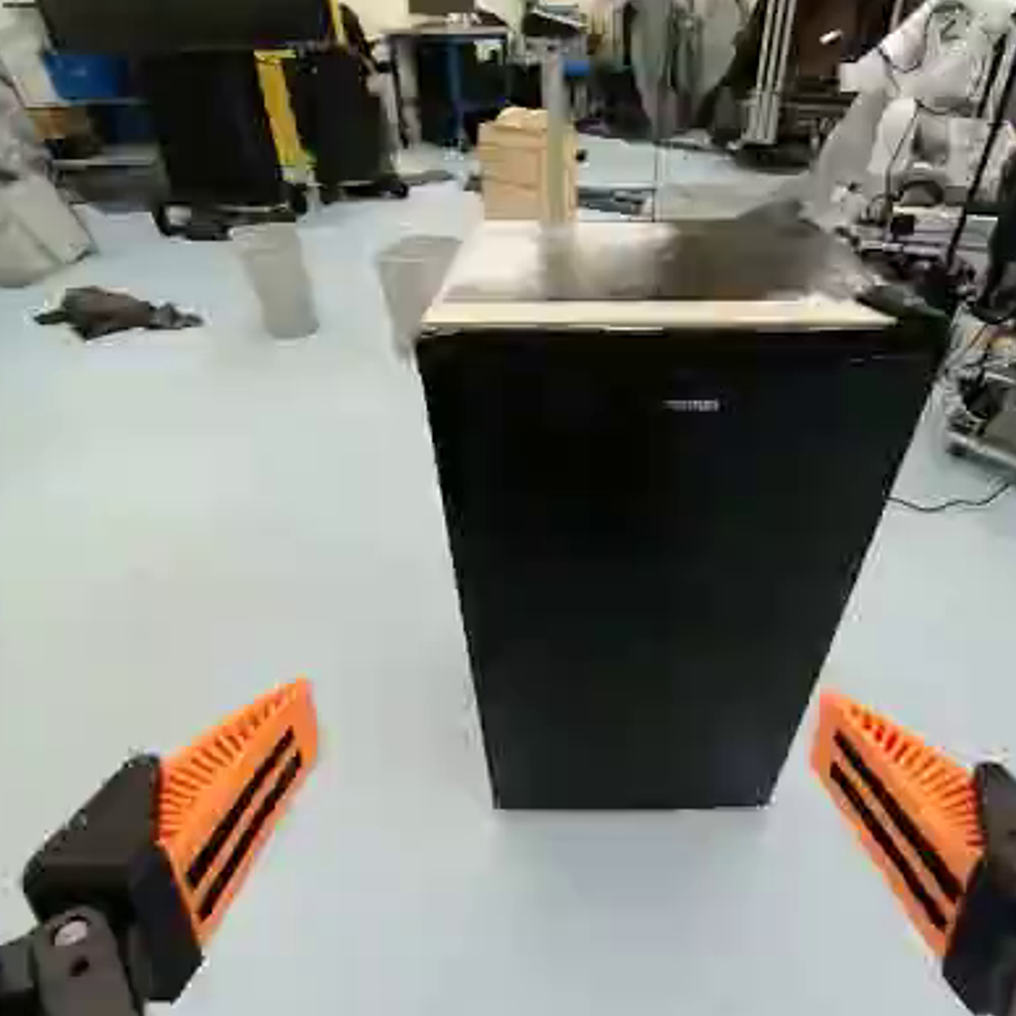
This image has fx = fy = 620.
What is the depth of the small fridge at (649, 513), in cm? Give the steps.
True size: about 46.1 cm
Opposite edges: (445, 521), (887, 504)
Size in pixels = sqrt((887 - 445)^2 + (521 - 504)^2) = 442 px
Distance from the camera = focal length * true size / size in pixels = 620 * 46.1 / 442 = 64.7 cm
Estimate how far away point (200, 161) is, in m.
3.774
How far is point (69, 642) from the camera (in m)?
1.305
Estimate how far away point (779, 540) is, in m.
0.675
